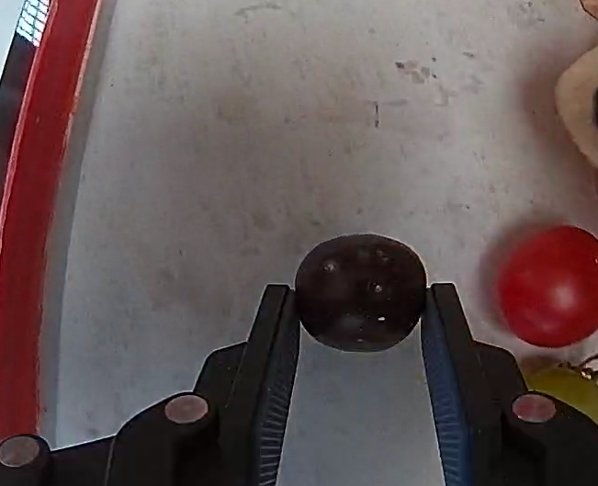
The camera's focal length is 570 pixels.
* **distance from camera to the tomato at [557, 285] (cm):** 12.7
* **the dark purple plum at [359, 292] z distance from camera (cm):** 11.3
* **Euclidean distance the tomato at [557, 285] to the dark purple plum at [359, 292] (cm):** 5.2
* **farther from camera (the surface at [570, 24] vs the surface at [250, 387]):** surface at [570, 24]
* **the surface at [529, 427] distance from lens (cm):** 7.5
* **the surface at [253, 437] z distance from camera (cm):** 8.1
* **d(the surface at [250, 387], the surface at [468, 453]) (cm):** 3.6
